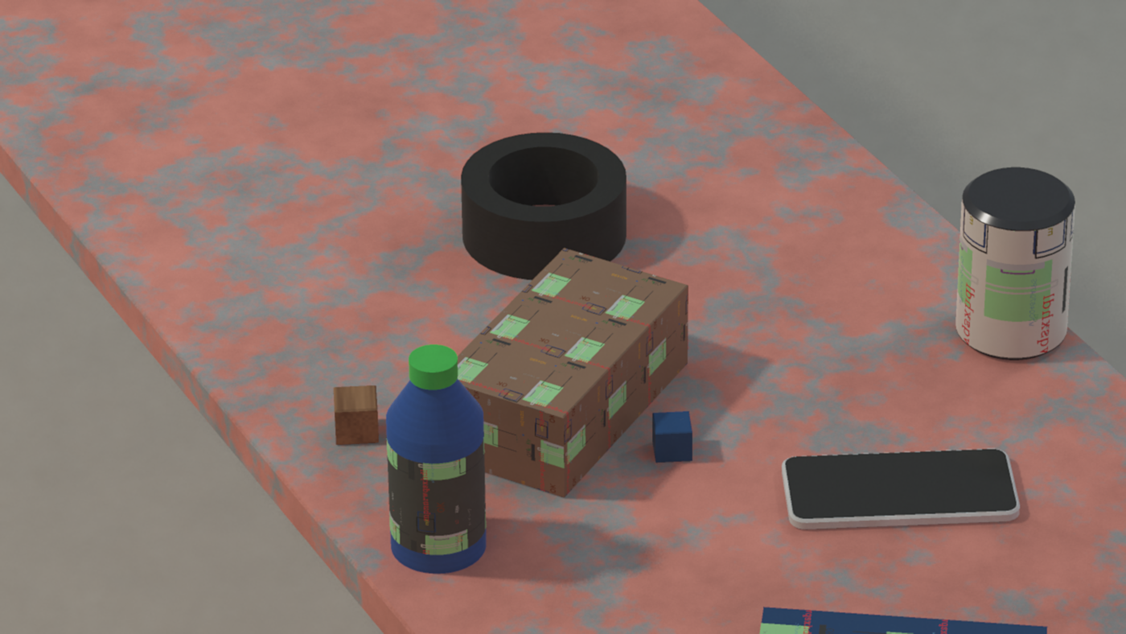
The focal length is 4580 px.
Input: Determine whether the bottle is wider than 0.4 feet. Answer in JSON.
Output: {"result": false}
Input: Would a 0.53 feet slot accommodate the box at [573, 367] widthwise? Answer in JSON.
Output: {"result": true}
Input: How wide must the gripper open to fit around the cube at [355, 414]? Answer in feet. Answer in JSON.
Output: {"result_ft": 0.1}
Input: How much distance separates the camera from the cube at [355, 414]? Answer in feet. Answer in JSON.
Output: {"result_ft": 9.7}
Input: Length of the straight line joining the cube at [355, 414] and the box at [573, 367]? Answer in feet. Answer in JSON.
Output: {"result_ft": 0.5}
